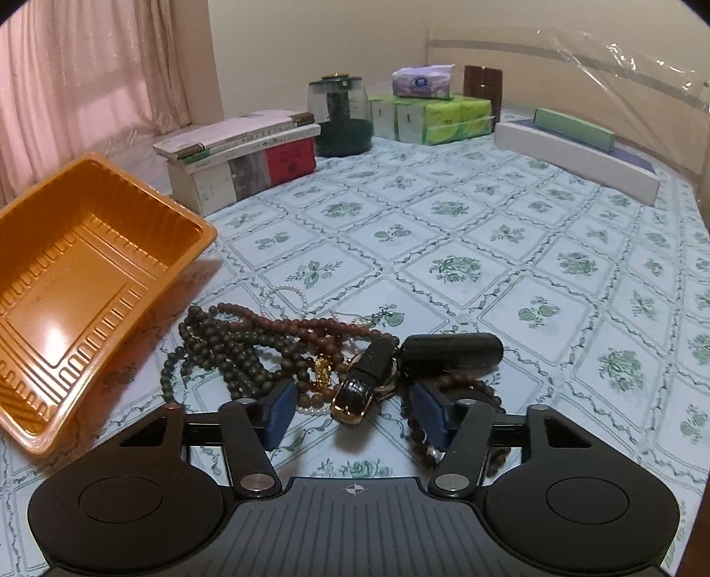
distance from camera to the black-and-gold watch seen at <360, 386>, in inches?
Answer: 6.3 inches.
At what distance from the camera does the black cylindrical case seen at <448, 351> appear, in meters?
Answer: 0.198 meters.
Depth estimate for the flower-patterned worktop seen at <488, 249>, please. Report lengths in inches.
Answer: 12.5 inches.
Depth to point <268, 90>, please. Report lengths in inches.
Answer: 45.5 inches.
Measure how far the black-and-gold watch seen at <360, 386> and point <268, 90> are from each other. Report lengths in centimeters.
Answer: 143.0 centimeters.
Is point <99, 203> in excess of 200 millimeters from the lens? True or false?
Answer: True.
